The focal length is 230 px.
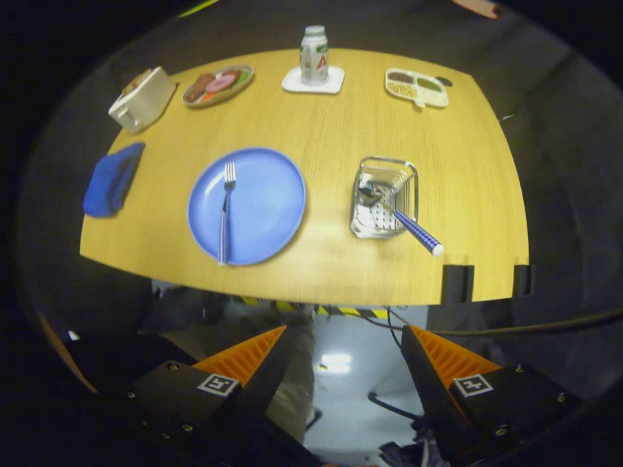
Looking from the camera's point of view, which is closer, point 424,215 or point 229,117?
point 424,215

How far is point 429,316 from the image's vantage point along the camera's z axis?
100.3 centimetres

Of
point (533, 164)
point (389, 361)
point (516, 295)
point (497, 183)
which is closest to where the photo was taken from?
point (516, 295)

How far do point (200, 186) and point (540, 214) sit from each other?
81.7 cm

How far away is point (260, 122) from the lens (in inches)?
15.53

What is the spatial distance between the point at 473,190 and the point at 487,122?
0.256m

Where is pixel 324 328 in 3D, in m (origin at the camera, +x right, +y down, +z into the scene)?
(0.051, 0.553, 1.057)

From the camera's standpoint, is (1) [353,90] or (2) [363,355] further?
(2) [363,355]

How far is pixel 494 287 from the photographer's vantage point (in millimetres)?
310

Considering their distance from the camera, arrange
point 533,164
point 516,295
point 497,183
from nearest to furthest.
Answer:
point 516,295 → point 497,183 → point 533,164

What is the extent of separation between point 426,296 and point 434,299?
0.016m

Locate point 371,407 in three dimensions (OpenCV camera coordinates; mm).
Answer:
(277, 1129, 870)

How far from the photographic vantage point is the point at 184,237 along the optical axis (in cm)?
36.7

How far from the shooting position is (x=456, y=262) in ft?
1.067

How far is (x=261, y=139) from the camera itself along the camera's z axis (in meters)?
0.386

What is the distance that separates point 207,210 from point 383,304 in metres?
0.341

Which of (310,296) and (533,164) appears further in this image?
(533,164)

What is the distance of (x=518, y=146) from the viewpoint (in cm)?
42.3

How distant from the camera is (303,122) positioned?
387mm

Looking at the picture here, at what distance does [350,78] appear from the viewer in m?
0.406

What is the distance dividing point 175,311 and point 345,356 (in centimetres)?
87.3

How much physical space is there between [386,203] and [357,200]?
65 mm

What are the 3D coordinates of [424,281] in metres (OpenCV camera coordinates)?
(0.182, 0.090, 0.327)
